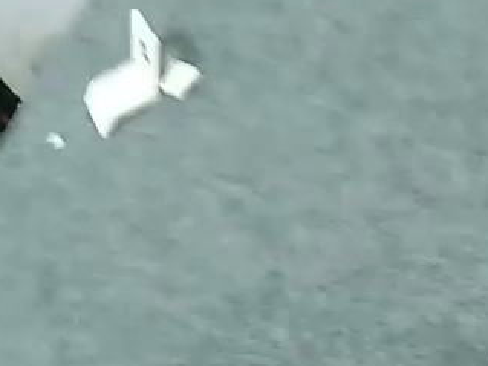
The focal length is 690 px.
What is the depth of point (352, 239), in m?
0.29
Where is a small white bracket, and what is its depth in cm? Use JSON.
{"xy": [139, 75], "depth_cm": 38.4}
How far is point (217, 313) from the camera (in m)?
0.31
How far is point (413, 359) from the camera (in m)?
0.26
